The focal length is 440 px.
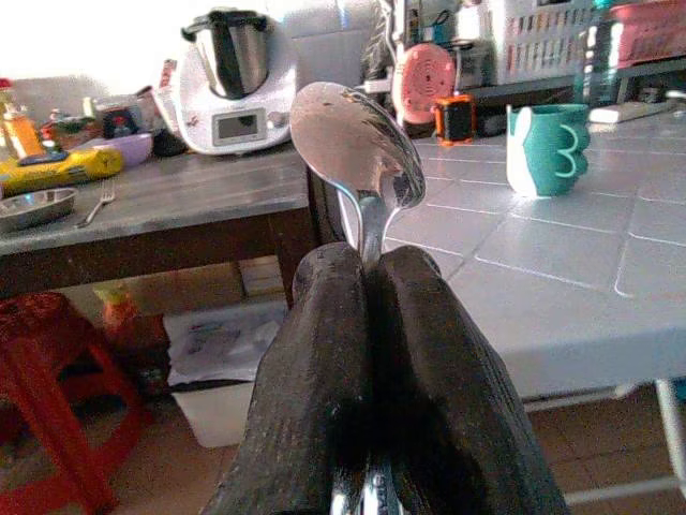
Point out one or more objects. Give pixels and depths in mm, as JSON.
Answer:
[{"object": "metal spoon", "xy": [352, 138], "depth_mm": 121}]

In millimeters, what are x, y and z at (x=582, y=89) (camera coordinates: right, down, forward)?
(498, -329, 876)

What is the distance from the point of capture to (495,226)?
421 mm

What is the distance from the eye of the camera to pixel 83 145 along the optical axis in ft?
3.62

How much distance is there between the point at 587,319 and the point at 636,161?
1.322 ft

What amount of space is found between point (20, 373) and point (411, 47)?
1.03 m

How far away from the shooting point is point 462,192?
535mm

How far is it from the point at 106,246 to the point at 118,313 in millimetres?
703

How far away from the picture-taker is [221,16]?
0.89 metres

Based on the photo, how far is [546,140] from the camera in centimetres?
42.9

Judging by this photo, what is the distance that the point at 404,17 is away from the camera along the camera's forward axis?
0.83 m

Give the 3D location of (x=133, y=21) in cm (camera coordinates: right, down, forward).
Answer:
(-52.4, -58.6, 110.9)

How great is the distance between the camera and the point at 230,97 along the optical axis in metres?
0.99

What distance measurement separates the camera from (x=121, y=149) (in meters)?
1.06

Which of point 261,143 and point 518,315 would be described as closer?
point 518,315

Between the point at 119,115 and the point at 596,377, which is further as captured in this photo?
the point at 119,115

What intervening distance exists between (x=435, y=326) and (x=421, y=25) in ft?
3.79

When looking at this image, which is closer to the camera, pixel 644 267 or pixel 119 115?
pixel 644 267
